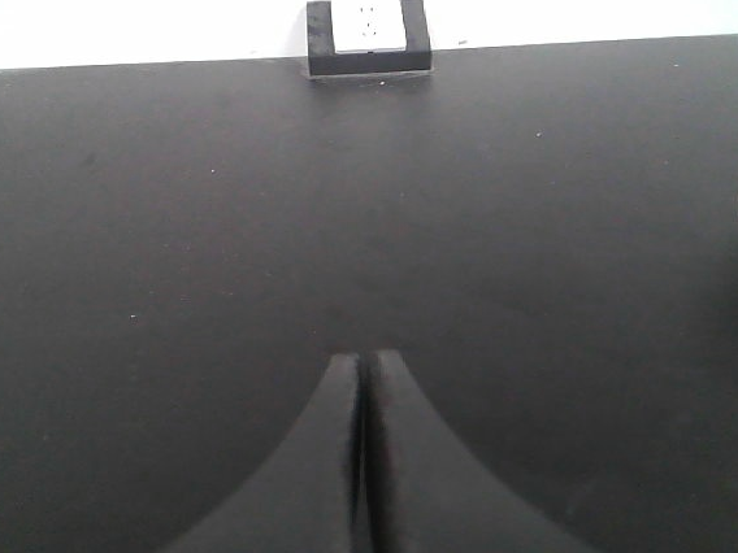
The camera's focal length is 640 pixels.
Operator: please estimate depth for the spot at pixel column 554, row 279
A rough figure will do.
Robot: 40 cm.
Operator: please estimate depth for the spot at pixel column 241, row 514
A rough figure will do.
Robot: 7 cm.
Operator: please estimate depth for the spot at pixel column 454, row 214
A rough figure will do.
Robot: 47 cm.
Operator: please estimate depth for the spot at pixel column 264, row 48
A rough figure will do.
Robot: 82 cm.
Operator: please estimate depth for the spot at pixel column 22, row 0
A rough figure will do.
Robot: 75 cm.
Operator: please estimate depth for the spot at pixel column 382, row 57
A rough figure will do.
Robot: 75 cm.
